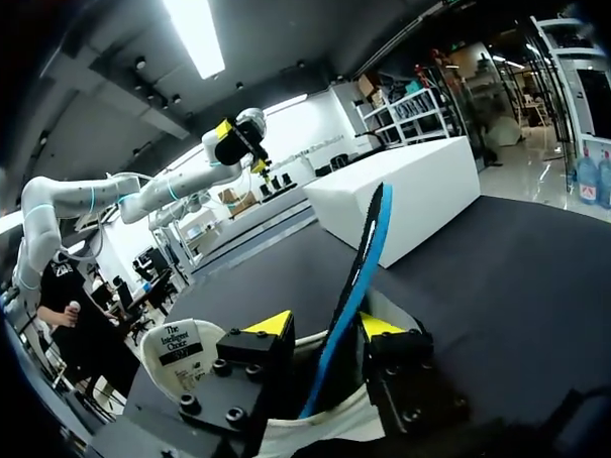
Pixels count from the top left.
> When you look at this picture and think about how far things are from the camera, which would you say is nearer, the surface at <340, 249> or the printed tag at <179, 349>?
It's the printed tag at <179, 349>.
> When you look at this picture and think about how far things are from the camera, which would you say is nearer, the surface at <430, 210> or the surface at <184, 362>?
It's the surface at <184, 362>.
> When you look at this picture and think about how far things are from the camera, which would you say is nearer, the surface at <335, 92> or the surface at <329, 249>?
It's the surface at <329, 249>.
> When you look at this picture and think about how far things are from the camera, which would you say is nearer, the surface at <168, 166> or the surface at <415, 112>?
It's the surface at <415, 112>.
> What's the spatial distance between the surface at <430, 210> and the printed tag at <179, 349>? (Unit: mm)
Roughly 394 millimetres in a straight line.
